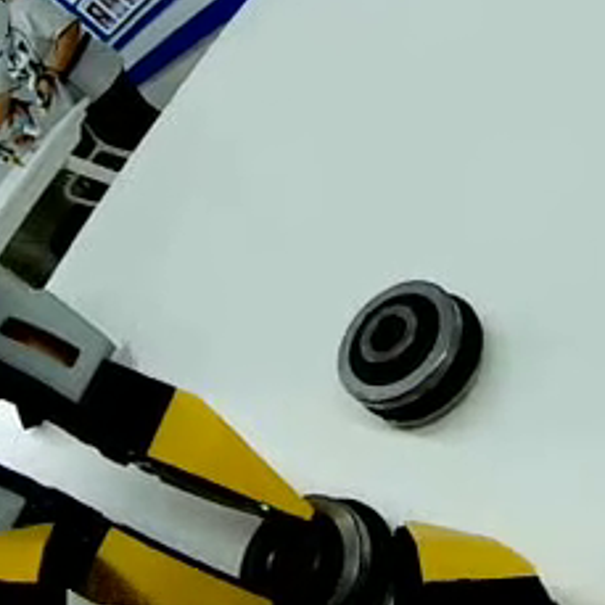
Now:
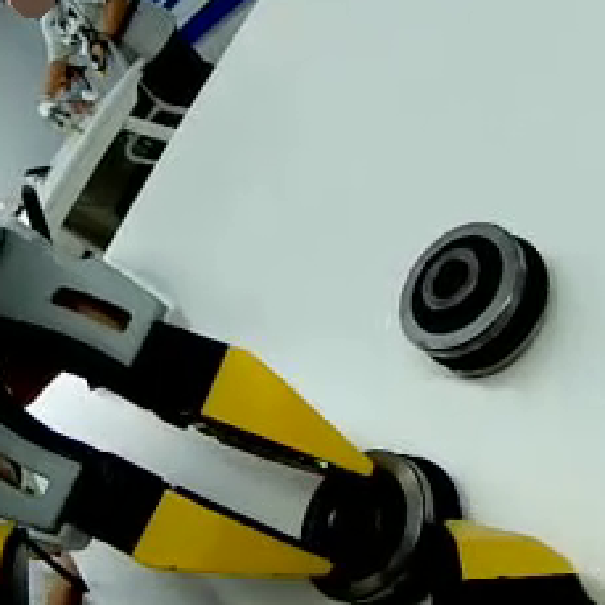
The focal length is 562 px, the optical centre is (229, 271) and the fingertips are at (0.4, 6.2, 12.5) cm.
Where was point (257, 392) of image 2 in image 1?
[201, 434]
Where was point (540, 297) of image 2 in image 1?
[475, 353]
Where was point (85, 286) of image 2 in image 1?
[34, 318]
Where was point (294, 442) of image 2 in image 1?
[235, 484]
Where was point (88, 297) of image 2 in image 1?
[37, 329]
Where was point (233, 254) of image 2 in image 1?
[174, 299]
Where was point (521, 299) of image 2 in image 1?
[457, 355]
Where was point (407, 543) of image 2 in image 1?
[345, 583]
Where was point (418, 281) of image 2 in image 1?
[357, 334]
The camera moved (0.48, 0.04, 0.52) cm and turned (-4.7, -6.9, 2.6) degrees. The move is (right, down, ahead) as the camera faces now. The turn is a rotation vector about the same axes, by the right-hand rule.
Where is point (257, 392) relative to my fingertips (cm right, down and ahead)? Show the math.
Same point in image 1: (201, 434)
Lens distortion: small
With the camera's turn undone = (201, 434) rotated by (4.7, 6.9, -2.6) degrees = (275, 385)
Disparity in x = 275 - 257 = 18 px
Pixels from centre = 275 - 229 = 46 px
Depth = (focal length * move right - pixels from centre * move ahead) / disparity = (562 * 0.48 - 46 * 0.52) / 18 = (269.76 - 23.92) / 18 = 245.84 / 18 = 13.7 cm
Right of the camera = (x - centre x) * depth / focal length = (257 - 229) * 13.7 / 562 = 0.7 cm
Down from the camera = (y - centre y) * depth / focal length = (392 - 271) * 13.7 / 562 = 2.9 cm
Offset = (right, down, depth) - fingertips = (0.7, 2.9, 13.7) - (0.4, 6.2, 12.5) = (0.3, -3.3, 1.2) cm
If I closed now, would that point be between the fingertips? no
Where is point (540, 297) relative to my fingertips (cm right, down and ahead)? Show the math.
Same point in image 1: (475, 353)
Lens distortion: too large to triangulate
Estimated depth ≈ 13.5 cm
Right of the camera ≈ 8.4 cm
Down from the camera ≈ 0.7 cm
Offset = (right, down, depth) - fingertips = (8.4, 0.7, 13.5) - (0.4, 6.2, 12.5) = (8.0, -5.5, 1.0) cm
If I closed now, would that point be between the fingertips? no
